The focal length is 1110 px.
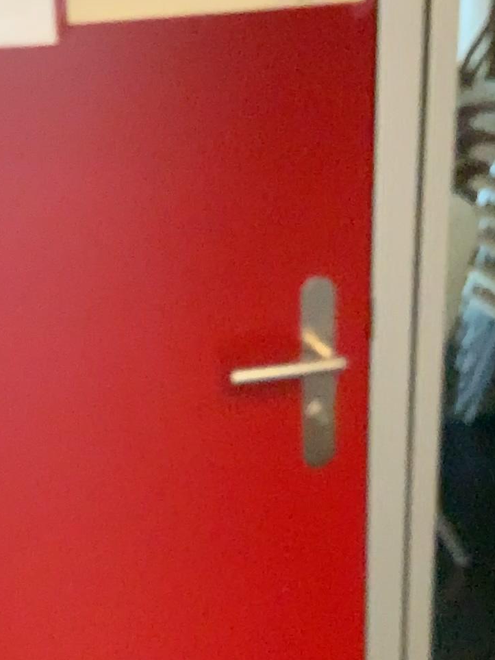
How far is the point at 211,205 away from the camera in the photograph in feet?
3.82

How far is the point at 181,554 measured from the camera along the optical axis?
4.22 feet

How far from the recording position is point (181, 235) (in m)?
1.16

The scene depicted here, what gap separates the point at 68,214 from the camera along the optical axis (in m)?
1.11

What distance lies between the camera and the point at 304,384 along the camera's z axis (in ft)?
4.15

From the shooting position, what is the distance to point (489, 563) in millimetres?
2747

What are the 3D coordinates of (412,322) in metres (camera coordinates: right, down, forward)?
(0.19, -0.01, 1.29)

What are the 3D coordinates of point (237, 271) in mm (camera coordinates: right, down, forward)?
(-11, -62, 1198)

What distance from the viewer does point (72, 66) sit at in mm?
1070

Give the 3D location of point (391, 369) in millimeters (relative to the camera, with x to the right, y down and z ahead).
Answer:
(167, 46, 1299)

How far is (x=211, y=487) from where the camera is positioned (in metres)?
1.27

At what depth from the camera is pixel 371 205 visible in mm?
1225
